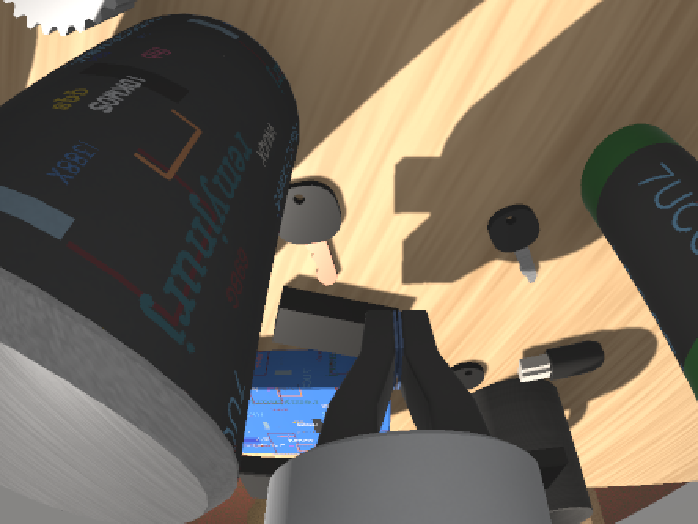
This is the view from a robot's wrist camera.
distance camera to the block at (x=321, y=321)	18 cm
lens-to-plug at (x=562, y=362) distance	20 cm
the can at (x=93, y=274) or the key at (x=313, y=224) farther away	the key
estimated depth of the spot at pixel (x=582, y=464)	32 cm
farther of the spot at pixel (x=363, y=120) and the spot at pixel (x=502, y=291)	the spot at pixel (x=502, y=291)
